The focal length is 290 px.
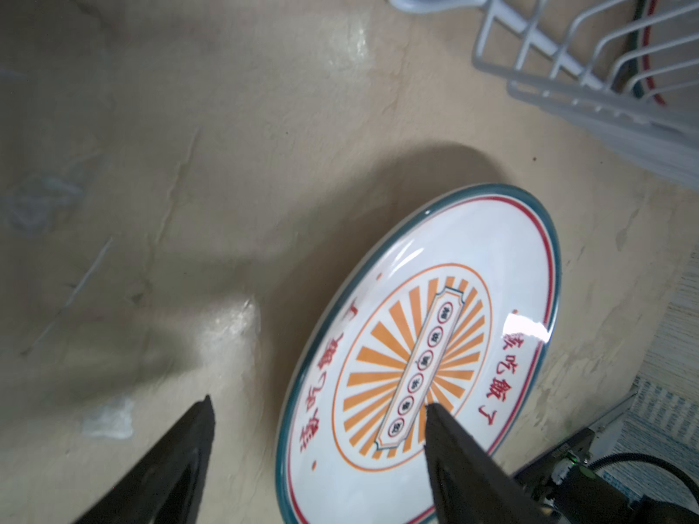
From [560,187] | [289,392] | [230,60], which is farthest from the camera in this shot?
[560,187]

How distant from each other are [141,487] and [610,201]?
0.356 metres

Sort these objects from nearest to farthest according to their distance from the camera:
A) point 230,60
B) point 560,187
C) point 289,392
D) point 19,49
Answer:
point 19,49 < point 230,60 < point 289,392 < point 560,187

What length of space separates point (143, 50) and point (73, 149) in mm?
31

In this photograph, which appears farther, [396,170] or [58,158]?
[396,170]

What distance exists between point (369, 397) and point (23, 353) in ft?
0.446

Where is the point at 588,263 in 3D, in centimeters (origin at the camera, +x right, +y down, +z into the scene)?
(21.3, 0.1, 29.0)

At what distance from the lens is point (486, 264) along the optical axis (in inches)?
6.73

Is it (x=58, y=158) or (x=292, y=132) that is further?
(x=292, y=132)

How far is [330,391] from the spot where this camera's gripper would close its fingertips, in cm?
4.0

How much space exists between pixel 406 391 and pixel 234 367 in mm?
101

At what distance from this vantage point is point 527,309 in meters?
0.203

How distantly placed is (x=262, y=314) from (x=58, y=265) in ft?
0.211

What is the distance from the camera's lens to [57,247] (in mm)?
73

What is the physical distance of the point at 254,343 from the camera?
0.380 feet

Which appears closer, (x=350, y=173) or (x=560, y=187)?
(x=350, y=173)

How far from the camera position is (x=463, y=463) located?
8.4 centimetres

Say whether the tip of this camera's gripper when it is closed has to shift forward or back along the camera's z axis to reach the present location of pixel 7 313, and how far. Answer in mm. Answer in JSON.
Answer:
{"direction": "back", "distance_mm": 24}

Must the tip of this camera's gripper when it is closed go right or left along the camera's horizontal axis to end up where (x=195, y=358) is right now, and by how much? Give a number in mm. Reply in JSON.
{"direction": "left", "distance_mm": 46}

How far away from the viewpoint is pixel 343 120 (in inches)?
4.35

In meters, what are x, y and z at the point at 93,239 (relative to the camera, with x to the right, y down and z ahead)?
(-0.074, -0.006, 0.077)

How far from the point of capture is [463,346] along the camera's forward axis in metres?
0.191

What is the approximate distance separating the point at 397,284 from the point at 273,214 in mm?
66

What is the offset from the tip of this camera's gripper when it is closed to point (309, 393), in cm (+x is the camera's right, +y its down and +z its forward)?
(-0.5, 0.0, 2.1)

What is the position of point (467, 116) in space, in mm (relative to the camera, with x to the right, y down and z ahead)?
(55, -66, 146)

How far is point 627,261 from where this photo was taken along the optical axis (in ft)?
1.144

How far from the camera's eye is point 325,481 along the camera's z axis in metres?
0.144
